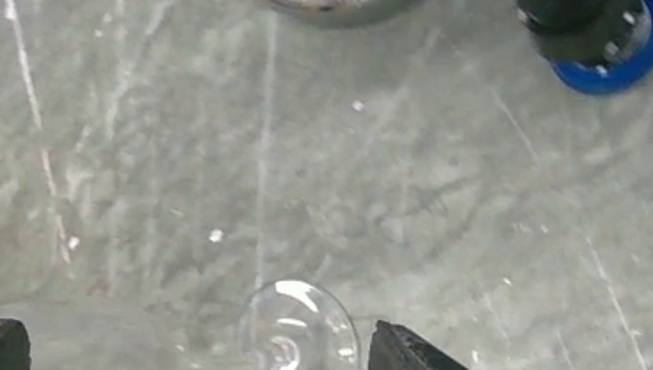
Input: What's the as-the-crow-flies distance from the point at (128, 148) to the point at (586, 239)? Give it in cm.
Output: roughly 24.3 cm
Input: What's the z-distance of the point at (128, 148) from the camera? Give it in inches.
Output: roughly 16.5 in
